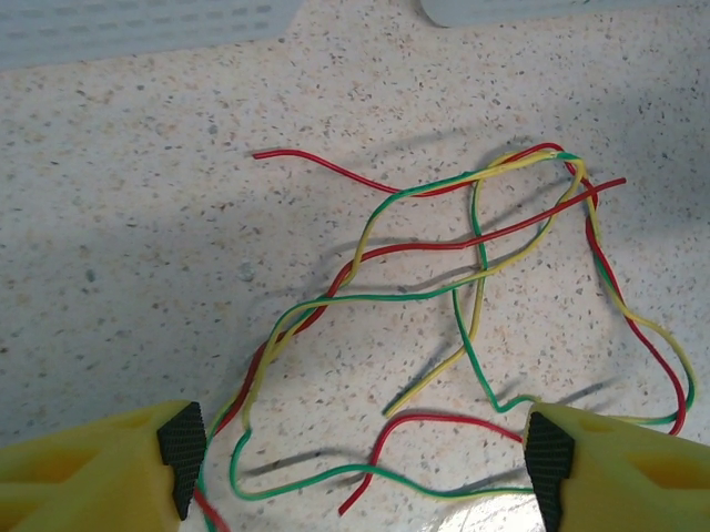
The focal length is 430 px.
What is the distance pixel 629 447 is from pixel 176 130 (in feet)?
0.67

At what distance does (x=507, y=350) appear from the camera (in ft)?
0.69

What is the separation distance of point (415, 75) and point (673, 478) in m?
0.22

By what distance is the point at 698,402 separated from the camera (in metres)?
0.22

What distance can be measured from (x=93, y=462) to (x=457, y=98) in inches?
9.09

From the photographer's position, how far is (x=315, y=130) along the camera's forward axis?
8.46 inches

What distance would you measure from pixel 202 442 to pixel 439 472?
130 millimetres

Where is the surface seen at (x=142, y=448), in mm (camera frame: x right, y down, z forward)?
(-35, 30, 70)

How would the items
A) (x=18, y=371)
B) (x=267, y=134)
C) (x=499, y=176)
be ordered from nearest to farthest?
1. (x=18, y=371)
2. (x=267, y=134)
3. (x=499, y=176)

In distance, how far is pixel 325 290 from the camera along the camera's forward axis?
0.650ft

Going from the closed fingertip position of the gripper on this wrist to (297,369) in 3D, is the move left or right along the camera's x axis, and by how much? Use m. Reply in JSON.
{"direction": "left", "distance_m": 0.026}

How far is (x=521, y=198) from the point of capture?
0.23m

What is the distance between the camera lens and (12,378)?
6.52 inches

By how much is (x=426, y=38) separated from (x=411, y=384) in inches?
7.39

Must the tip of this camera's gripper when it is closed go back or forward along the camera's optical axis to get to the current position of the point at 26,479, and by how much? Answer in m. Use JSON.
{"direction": "back", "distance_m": 0.029}

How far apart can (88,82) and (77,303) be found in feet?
0.34

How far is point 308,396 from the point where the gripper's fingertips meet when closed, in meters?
0.10

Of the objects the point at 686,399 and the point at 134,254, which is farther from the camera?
the point at 686,399

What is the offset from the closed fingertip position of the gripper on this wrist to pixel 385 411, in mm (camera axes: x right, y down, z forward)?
(12, 31, 98)

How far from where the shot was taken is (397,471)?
0.19 metres

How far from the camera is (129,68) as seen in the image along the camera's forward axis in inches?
7.99

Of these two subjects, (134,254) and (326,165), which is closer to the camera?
(134,254)

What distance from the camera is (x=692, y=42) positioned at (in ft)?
0.93

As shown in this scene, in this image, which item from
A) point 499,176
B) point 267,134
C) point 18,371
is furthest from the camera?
point 499,176

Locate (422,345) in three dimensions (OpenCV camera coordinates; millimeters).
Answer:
(31, 37, 201)

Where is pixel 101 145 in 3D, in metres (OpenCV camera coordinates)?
(-0.114, -0.054, 0.192)

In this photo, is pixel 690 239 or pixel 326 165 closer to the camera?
pixel 326 165
